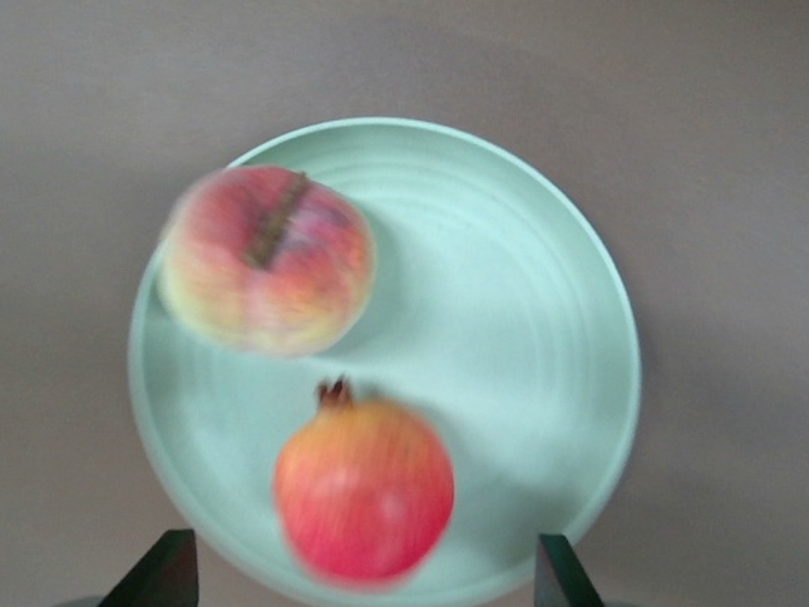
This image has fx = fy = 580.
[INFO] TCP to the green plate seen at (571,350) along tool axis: 10.3cm
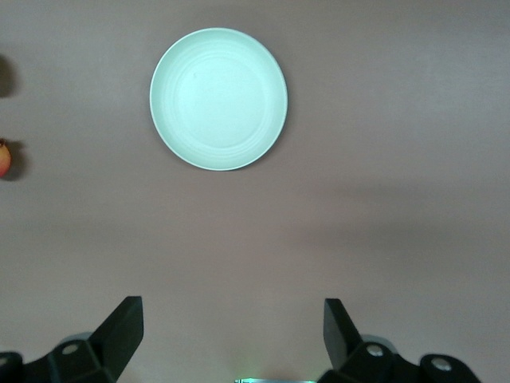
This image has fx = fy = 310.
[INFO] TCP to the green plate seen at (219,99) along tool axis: 38.5cm
